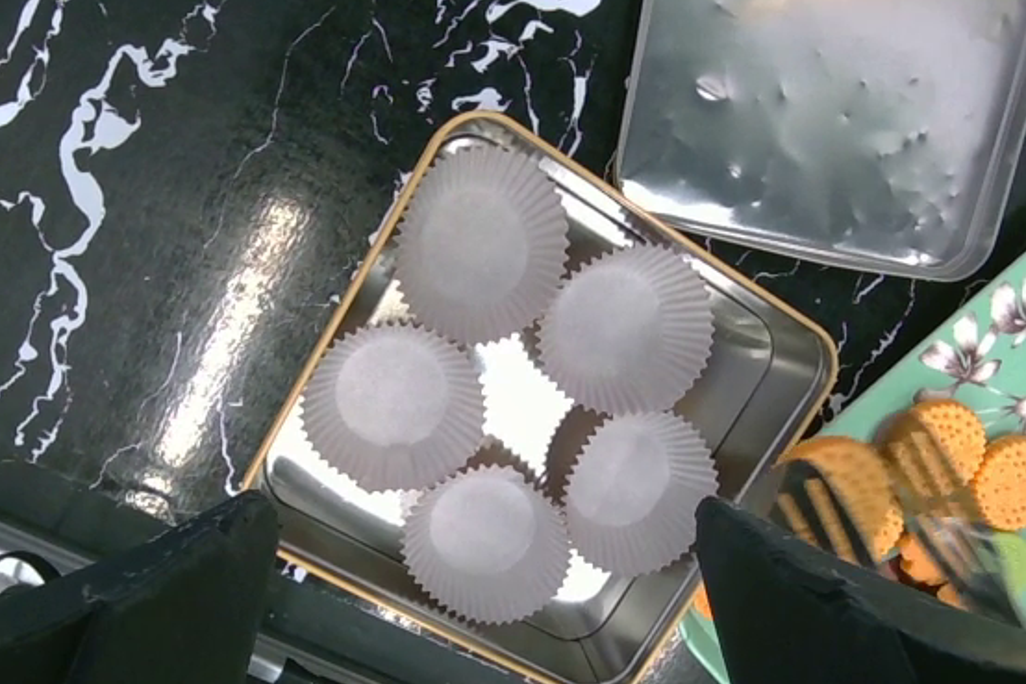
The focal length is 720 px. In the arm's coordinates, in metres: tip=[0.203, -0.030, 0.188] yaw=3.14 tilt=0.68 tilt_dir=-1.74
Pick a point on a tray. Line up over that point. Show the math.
Tray: pixel (823, 115)
Where the gripper would land: (444, 395)
Gap right in the image: about 0.170 m
Gap up in the image: about 0.119 m
Image right, in the arm's axes = (cos(yaw), sin(yaw)) = (cos(3.14), sin(3.14)) = (-1.000, 0.002)
Image up, in the arm's axes = (-sin(yaw), cos(yaw)) = (-0.002, -1.000)
Move = gap right * image right + gap up * image up = 0.170 * (-1.000, 0.002) + 0.119 * (-0.002, -1.000) = (-0.170, -0.119) m
Target = tip + move = (0.203, -0.030) + (-0.170, -0.119) = (0.033, -0.149) m
Distance to move = sqrt((-0.170)^2 + (-0.119)^2) = 0.208 m
Lined up before moving (within 0.02 m)? 0.208 >= 0.02, so no
